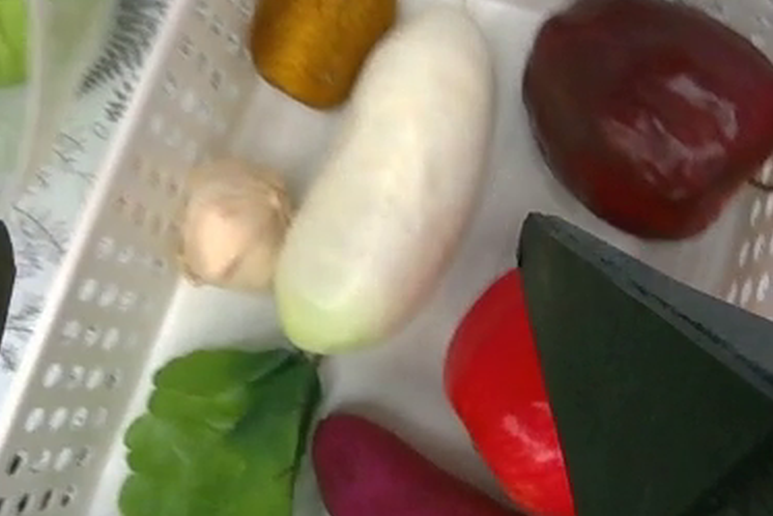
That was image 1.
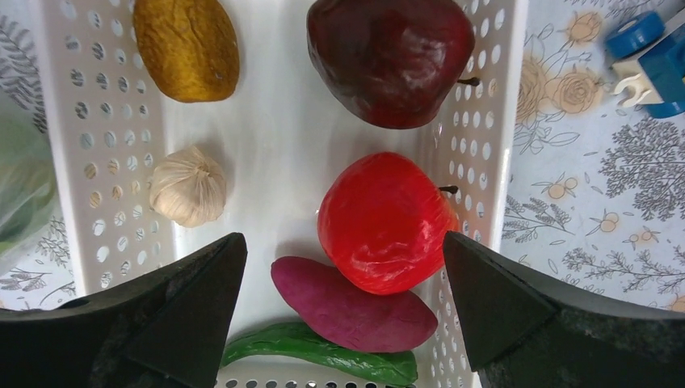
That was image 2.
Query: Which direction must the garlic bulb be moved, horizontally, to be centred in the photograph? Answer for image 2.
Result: right
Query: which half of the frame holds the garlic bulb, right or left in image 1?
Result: left
